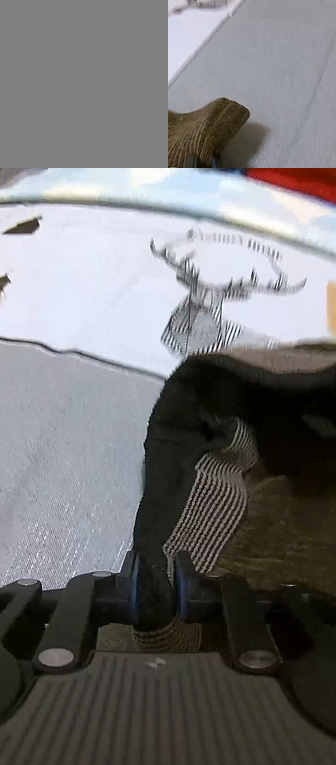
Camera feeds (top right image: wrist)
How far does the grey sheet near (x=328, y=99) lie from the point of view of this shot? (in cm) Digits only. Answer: 25.4
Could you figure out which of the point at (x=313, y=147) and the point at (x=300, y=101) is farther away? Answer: point at (x=300, y=101)
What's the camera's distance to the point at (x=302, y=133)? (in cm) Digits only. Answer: 23.0
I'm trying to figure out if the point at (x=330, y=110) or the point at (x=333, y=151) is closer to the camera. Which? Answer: point at (x=333, y=151)
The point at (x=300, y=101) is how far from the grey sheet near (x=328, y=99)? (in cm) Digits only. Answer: 3.4
